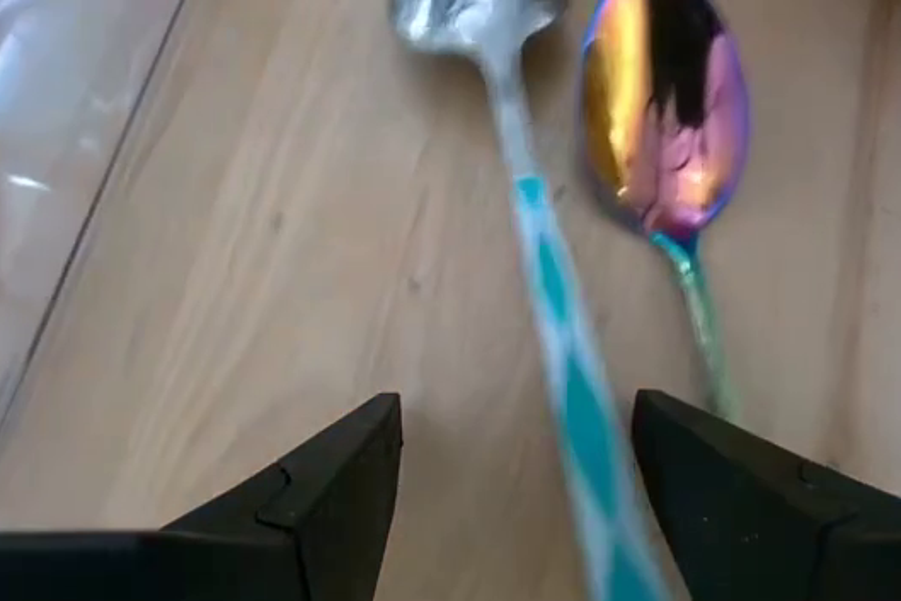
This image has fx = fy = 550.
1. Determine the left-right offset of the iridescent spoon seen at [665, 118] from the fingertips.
3.2 cm right
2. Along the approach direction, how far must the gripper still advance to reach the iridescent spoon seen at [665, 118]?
2.4 cm
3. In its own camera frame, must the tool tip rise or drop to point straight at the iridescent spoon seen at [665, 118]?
up
